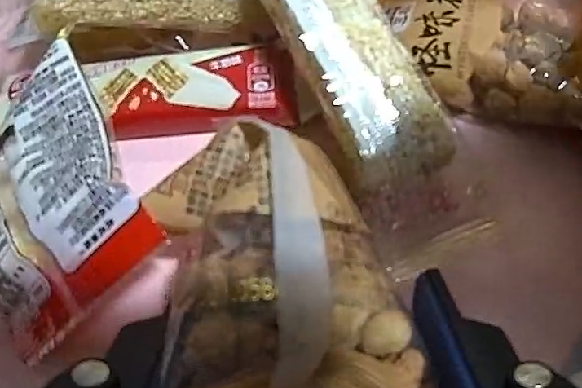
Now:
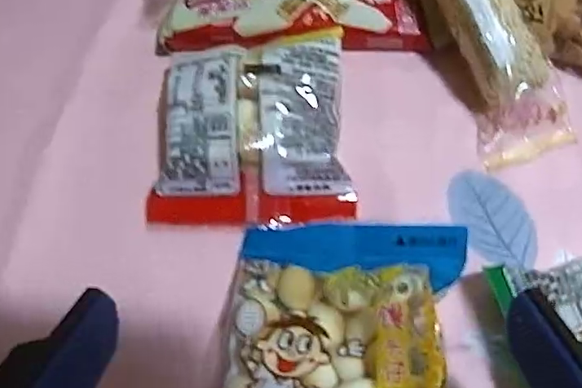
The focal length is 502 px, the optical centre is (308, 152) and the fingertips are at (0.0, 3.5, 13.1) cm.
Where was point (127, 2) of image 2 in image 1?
out of view
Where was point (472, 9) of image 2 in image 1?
[328, 71]
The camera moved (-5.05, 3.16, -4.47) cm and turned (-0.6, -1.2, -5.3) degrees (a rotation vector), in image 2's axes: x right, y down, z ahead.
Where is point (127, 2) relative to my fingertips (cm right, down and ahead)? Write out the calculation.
In image 1: out of view, so can't triangulate
Depth ≈ 23.2 cm
Right of the camera ≈ -9.1 cm
Down from the camera ≈ -7.5 cm
From the fingertips = (right, down, depth) - fingertips = (-9.1, -7.5, 23.2) - (0.0, 3.5, 13.1) = (-9.1, -11.0, 10.1) cm
If I closed now, would that point be between the fingertips? no
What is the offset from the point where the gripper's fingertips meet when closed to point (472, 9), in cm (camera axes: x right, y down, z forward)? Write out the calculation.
In image 1: (328, 71)
Lens distortion: too large to triangulate
Depth ≈ 17.3 cm
Right of the camera ≈ 6.0 cm
Down from the camera ≈ -5.3 cm
From the fingertips = (right, down, depth) - fingertips = (6.0, -5.3, 17.3) - (0.0, 3.5, 13.1) = (6.0, -8.8, 4.2) cm
If I closed now, would that point be between the fingertips? no
